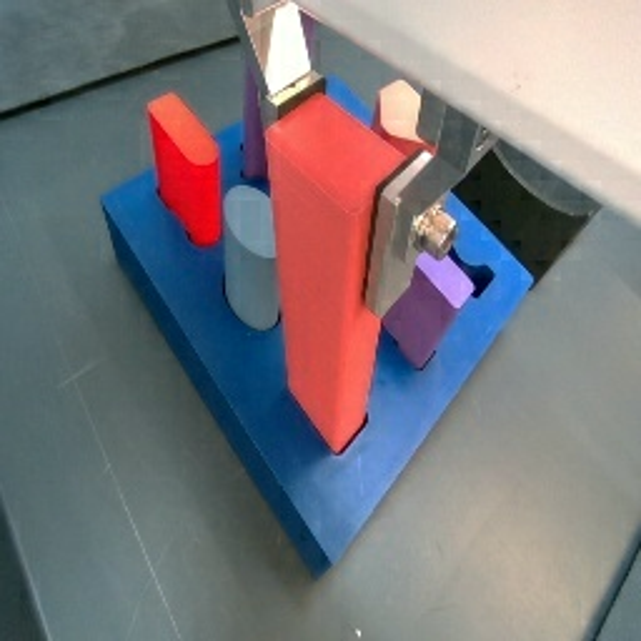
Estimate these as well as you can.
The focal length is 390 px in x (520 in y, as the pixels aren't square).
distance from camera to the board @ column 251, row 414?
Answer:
218 mm
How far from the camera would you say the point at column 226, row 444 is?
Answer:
258 mm
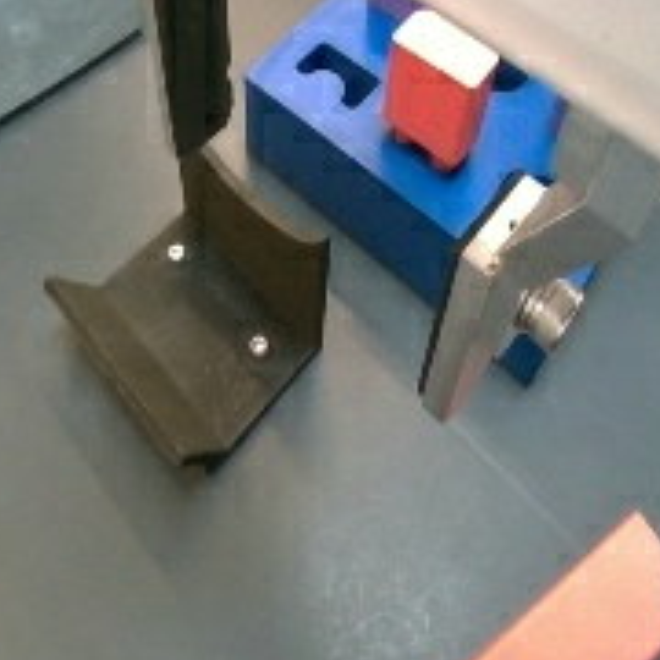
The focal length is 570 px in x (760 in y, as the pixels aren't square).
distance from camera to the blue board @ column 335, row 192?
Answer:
373 mm
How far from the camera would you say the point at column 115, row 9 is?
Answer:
454 mm
